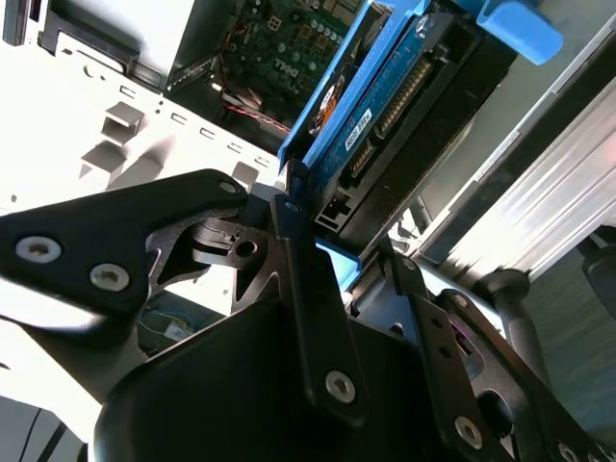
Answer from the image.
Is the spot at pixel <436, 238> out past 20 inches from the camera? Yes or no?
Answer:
No
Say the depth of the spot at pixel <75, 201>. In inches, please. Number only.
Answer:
3.1
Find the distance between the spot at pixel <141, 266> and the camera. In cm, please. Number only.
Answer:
7.2
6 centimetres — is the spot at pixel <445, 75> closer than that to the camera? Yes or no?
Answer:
No
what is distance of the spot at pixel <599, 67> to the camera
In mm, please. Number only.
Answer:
241
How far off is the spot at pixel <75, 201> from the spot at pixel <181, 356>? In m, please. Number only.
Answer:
0.040
